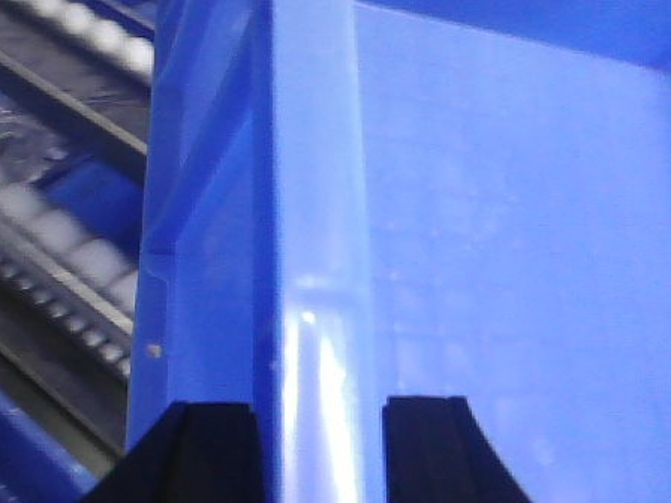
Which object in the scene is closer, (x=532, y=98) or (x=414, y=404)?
(x=414, y=404)

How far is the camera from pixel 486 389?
292mm

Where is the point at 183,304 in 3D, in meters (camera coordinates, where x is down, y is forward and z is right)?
(0.015, 0.208, -0.043)

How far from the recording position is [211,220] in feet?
0.672

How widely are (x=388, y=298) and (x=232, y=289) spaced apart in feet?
0.320

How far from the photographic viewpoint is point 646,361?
0.331 m

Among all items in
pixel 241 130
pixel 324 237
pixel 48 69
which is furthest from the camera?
pixel 48 69

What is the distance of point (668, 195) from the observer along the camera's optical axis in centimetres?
37.1

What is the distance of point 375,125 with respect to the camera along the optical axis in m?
0.314

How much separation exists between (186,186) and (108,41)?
40.5 centimetres

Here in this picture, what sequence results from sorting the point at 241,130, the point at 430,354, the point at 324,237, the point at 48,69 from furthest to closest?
the point at 48,69
the point at 430,354
the point at 241,130
the point at 324,237

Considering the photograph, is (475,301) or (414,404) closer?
(414,404)

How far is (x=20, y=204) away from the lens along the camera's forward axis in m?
0.477

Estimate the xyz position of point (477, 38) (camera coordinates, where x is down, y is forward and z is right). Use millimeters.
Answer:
(-102, 354, 68)

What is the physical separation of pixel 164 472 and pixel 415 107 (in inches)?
10.19

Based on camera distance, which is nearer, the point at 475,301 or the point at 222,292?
the point at 222,292

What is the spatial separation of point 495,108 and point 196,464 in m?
0.281

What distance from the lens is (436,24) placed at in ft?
1.138

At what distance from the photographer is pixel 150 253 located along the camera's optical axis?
227 mm

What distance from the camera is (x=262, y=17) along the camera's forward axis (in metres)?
0.137

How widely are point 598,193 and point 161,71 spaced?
0.208 m

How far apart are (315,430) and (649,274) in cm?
28.5

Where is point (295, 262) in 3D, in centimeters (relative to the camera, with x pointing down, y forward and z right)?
(0.2, 10.2, -0.5)
